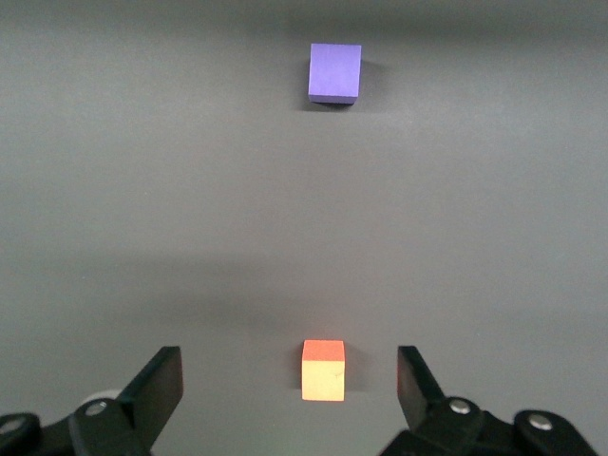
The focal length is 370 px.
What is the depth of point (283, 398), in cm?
59.0
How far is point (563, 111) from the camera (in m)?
0.491
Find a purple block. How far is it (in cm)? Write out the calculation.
Position in the image: (334, 62)
Endpoints: (310, 72), (359, 75)
Size in the image = √((359 - 310)² + (75 - 72)²) = 49 px
True size ≈ 6.0 cm
Depth = focal length × true size / size in the image = 370 × 6.0 / 49 = 45.3 cm
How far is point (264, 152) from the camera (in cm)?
52.2
